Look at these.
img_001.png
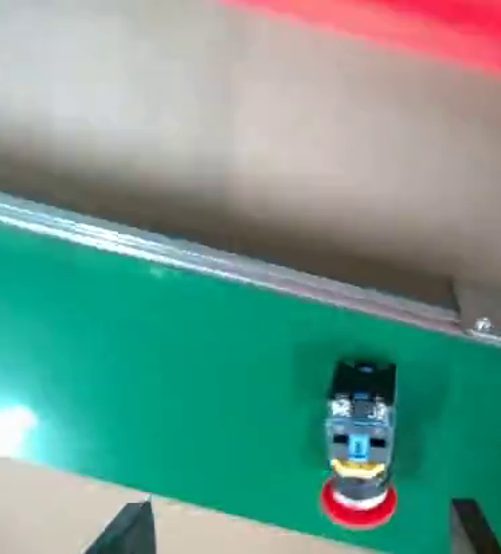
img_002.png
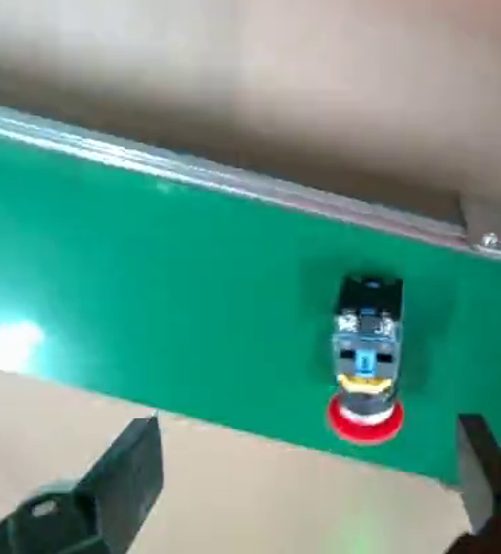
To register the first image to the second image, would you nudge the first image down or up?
up
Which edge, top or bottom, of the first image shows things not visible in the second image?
top
